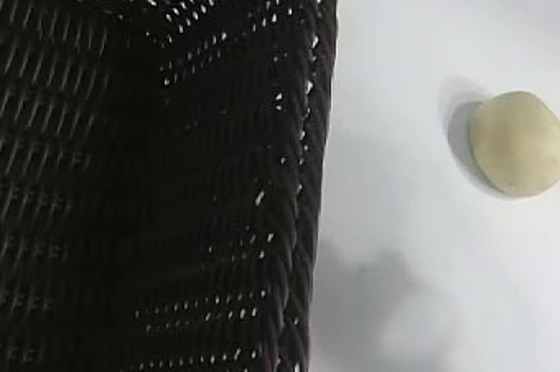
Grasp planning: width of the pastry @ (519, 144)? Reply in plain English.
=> From the image, the width of the pastry @ (519, 144) is estimated at 7.8 centimetres.
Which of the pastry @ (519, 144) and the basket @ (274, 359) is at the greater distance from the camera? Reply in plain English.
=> Between the pastry @ (519, 144) and the basket @ (274, 359), the one lying at greater depth is the pastry.
